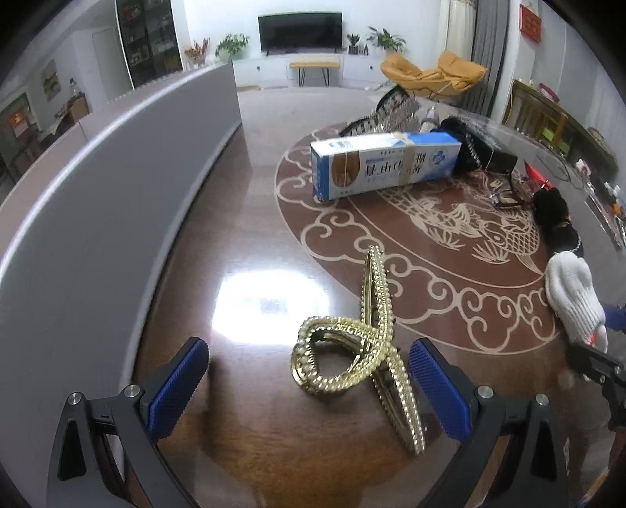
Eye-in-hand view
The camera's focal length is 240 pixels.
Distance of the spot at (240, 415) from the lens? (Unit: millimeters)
107 mm.
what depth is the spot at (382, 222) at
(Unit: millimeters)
176 mm.
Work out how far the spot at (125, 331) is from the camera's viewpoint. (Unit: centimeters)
11.2 cm.
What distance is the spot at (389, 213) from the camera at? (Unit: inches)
7.1 in.
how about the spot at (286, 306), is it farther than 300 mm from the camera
No.
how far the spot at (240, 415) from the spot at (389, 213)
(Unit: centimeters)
17.5 cm.
